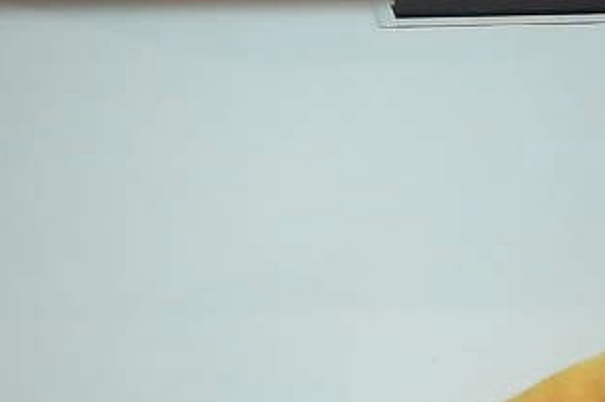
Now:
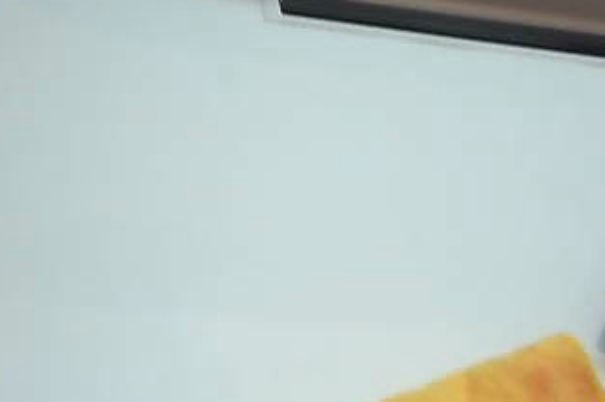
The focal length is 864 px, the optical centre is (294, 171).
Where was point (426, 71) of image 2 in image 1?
[554, 51]
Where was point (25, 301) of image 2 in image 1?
[179, 313]
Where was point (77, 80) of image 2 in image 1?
[204, 107]
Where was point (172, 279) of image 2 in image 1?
[319, 278]
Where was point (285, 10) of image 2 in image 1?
[398, 15]
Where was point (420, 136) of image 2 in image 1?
[557, 114]
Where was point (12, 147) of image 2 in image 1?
[150, 174]
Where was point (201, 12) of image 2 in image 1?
[315, 28]
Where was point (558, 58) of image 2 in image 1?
out of view
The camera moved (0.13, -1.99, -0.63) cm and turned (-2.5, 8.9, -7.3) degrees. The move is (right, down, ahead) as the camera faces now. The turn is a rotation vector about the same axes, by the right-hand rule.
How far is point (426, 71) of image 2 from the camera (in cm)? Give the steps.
Match in image 1: (554, 51)
Lens distortion: small
Without the rotation = (554, 51) rotated by (2.5, -8.9, 7.3) degrees = (429, 42)
Disparity in y = 42 − 71 = -29 px
Pixels from centre = 42 − 171 = -129 px
Depth = (focal length × move down − pixels from centre × move ahead) ÷ disparity = (864 × (-1.99) − (-129) × (-0.63)) ÷ (-29) = (-1719.36 − 81.27) ÷ (-29) = -1800.63 ÷ (-29) = 62.1 cm
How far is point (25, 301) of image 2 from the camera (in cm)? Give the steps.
Match in image 1: (179, 313)
Lens distortion: small
Without the rotation = (179, 313) rotated by (2.5, -8.9, 7.3) degrees = (24, 254)
Disparity in y = 254 − 301 = -47 px
Pixels from centre = 254 − 171 = 83 px
Depth = (focal length × move down − pixels from centre × move ahead) ÷ disparity = (864 × (-1.99) − 83 × (-0.63)) ÷ (-47) = (-1719.36 − (-52.29)) ÷ (-47) = -1667.07 ÷ (-47) = 35.5 cm
